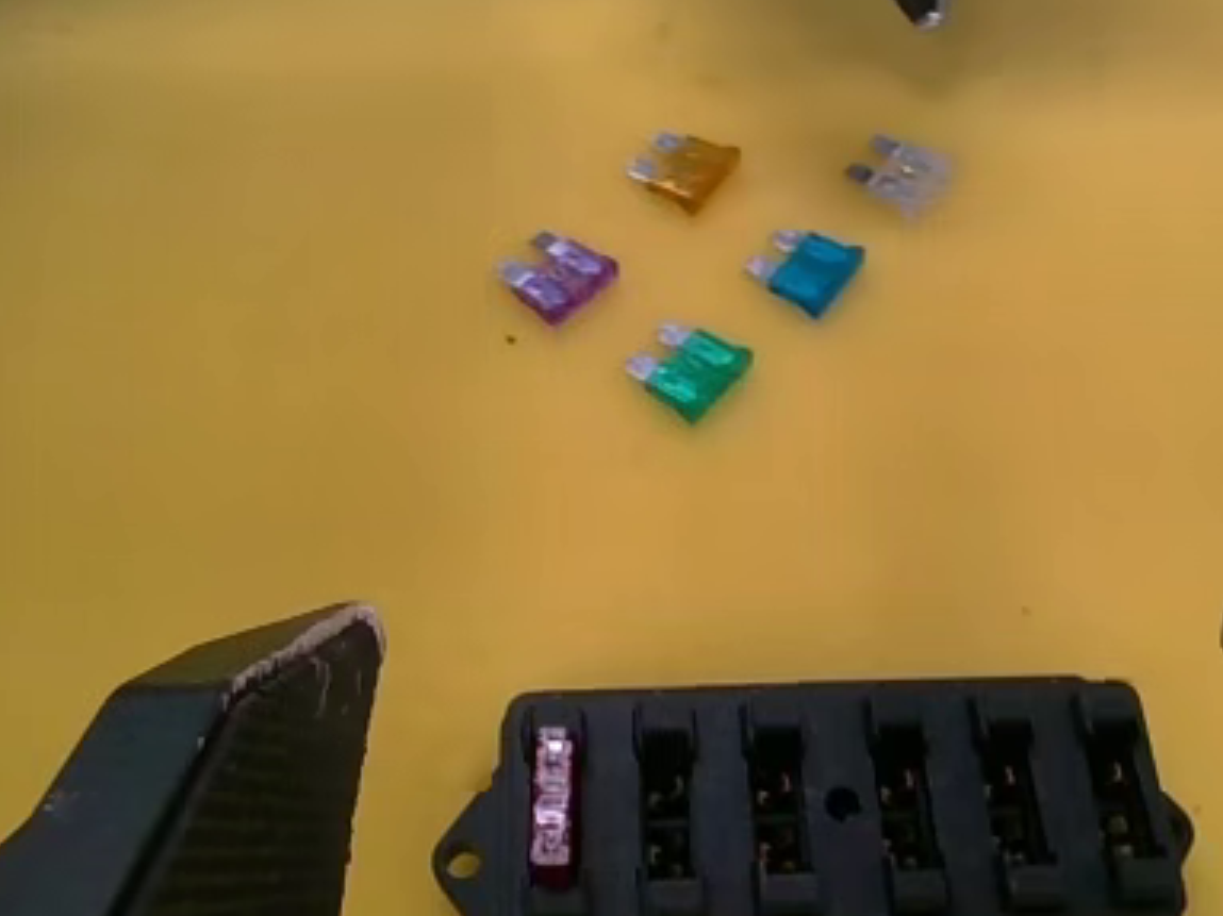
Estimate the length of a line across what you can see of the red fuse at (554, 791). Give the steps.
Real size ≈ 2.1 cm
Opposite edges: (551, 885), (557, 729)
Size in pixels = √((557 - 551)² + (885 - 729)²) = 156 px
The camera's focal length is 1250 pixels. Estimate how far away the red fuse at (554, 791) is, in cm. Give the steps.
Distance from the camera = focal length · real size / size in pixels = 1250 · 2.1 / 156 = 16.8 cm
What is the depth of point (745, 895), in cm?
15.9
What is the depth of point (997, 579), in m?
0.21
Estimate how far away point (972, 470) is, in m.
0.23
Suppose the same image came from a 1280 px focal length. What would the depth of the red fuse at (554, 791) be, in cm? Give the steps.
Distance from the camera = focal length · real size / size in pixels = 1280 · 2.1 / 156 = 17.2 cm
